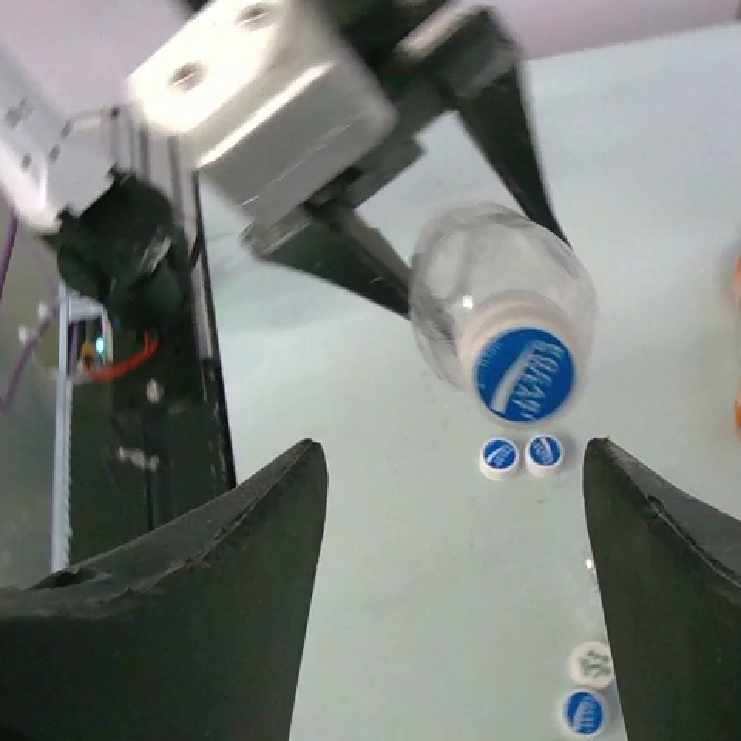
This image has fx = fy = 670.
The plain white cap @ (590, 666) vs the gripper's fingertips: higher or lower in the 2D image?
lower
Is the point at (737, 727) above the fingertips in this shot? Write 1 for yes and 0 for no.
0
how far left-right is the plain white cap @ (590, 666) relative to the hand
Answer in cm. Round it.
right 9
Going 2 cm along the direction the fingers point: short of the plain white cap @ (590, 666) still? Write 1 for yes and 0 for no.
1
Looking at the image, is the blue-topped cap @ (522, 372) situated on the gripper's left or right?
right
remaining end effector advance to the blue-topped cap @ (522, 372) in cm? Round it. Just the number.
2
